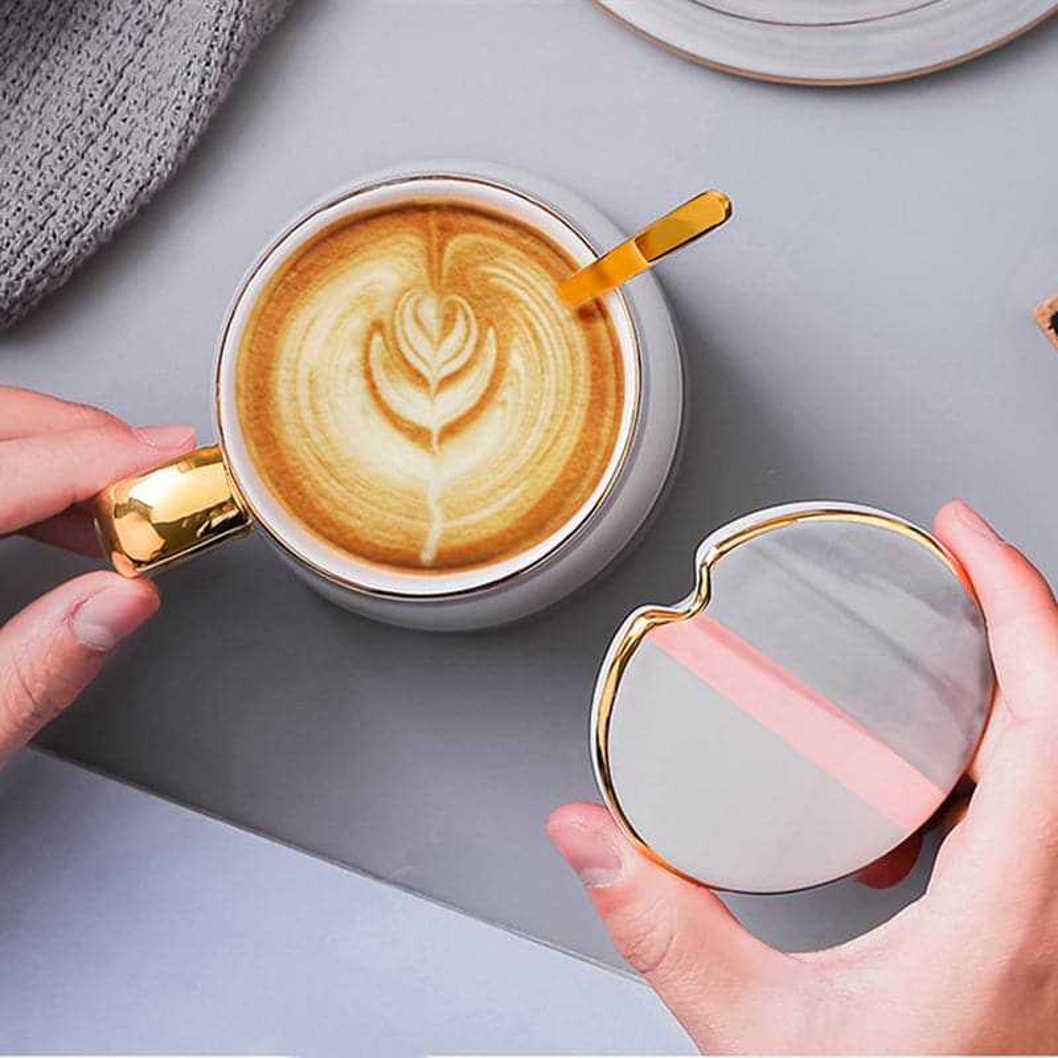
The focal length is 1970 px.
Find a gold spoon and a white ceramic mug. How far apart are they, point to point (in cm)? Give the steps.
Gold spoon: pixel (647, 247), depth ≈ 39.0 cm
White ceramic mug: pixel (407, 595), depth ≈ 40.2 cm
Gap in the image plane ≈ 8.4 cm
Depth gap = 40.2 - 39.0 = 1.2 cm
Straight-line distance = √(gap in the image plane² + depth gap²) = √(8.4² + 1.2²) = 8.5 cm
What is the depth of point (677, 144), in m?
0.459
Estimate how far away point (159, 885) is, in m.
0.469
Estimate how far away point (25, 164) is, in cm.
46.1
